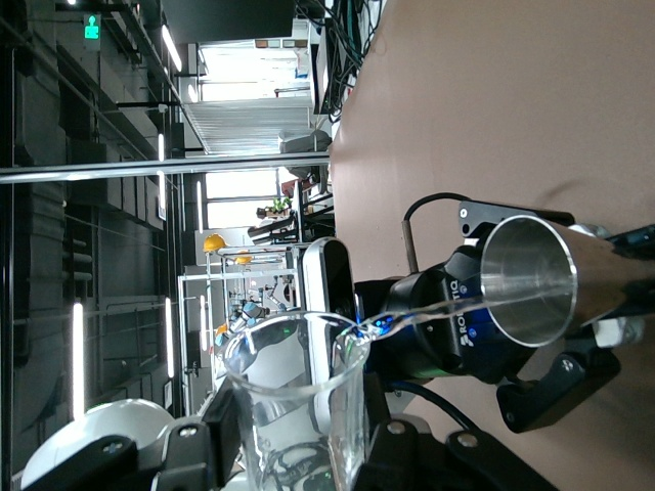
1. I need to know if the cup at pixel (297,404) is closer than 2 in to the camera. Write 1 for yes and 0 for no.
0
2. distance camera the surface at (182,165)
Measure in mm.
1364 mm
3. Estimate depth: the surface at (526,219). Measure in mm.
149 mm
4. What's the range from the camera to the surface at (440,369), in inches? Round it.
9 in
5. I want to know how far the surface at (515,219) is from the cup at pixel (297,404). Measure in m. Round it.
0.10 m
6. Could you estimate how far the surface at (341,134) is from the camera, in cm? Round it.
118 cm
